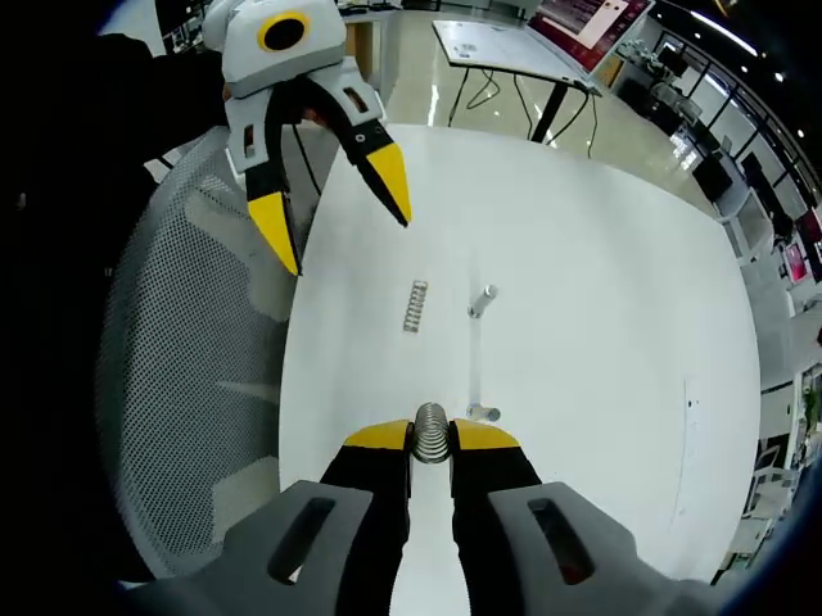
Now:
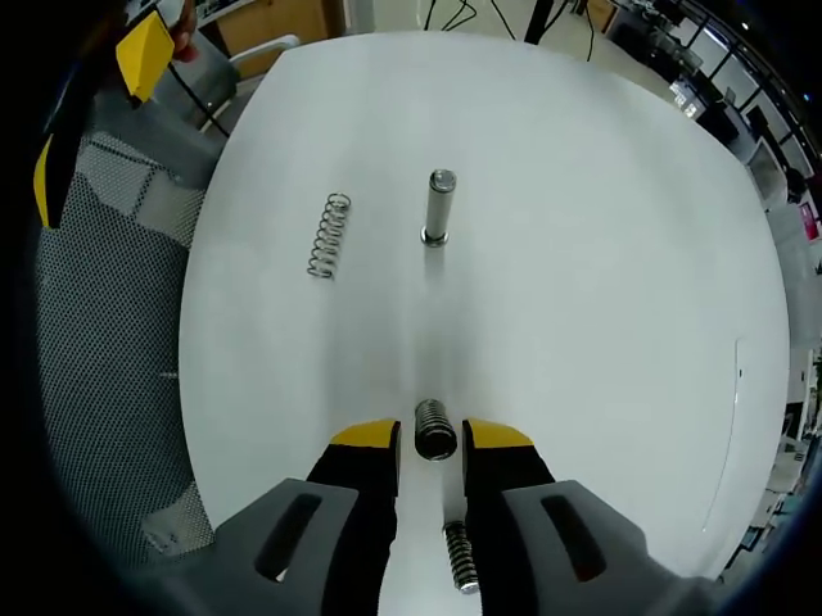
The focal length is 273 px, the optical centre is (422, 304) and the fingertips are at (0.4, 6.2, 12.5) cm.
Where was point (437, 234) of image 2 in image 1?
[478, 311]
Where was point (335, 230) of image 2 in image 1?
[419, 303]
